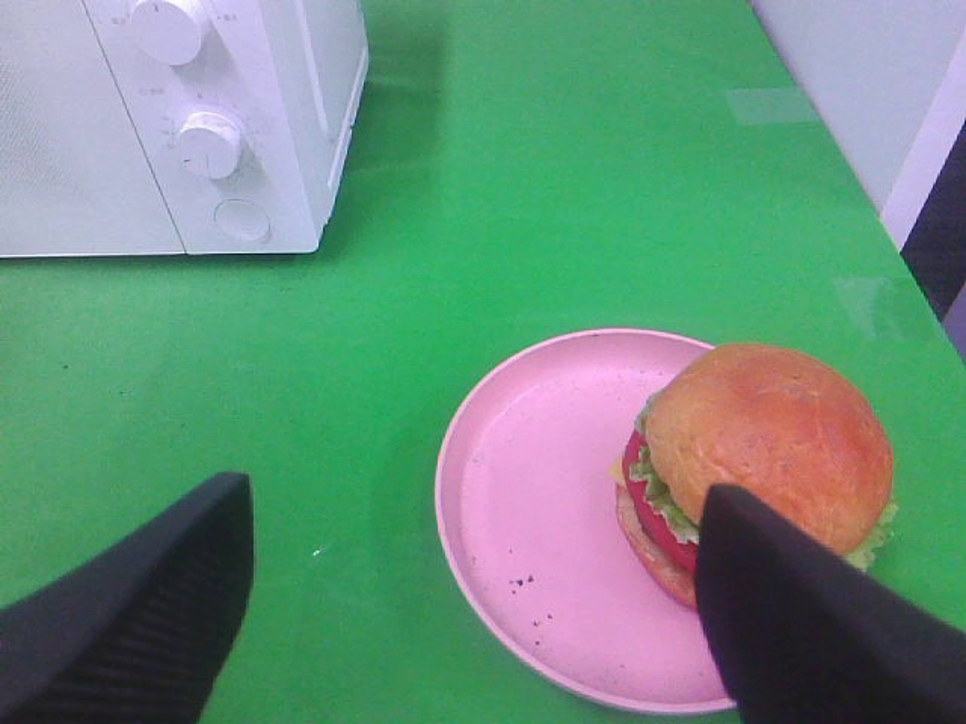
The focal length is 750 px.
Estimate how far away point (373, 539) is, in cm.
39.3
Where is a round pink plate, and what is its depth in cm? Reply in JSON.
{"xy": [529, 513], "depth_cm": 39.4}
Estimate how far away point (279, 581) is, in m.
0.110
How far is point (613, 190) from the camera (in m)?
0.581
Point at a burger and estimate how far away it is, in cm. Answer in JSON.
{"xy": [761, 451], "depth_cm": 31.4}
